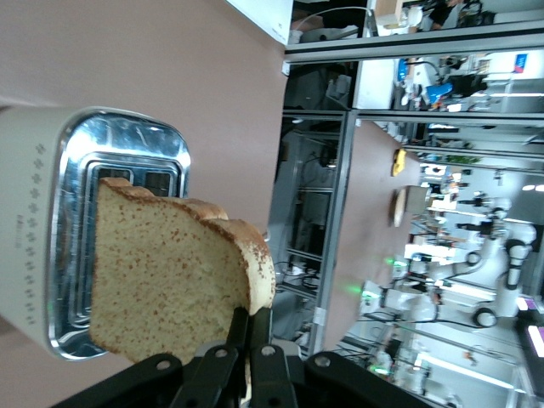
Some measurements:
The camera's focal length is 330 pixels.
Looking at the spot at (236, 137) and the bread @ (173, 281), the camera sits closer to the bread @ (173, 281).
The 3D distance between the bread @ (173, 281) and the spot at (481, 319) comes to 208.9 centimetres.
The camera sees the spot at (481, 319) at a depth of 178.8 centimetres.
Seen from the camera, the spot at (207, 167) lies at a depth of 67.8 centimetres.
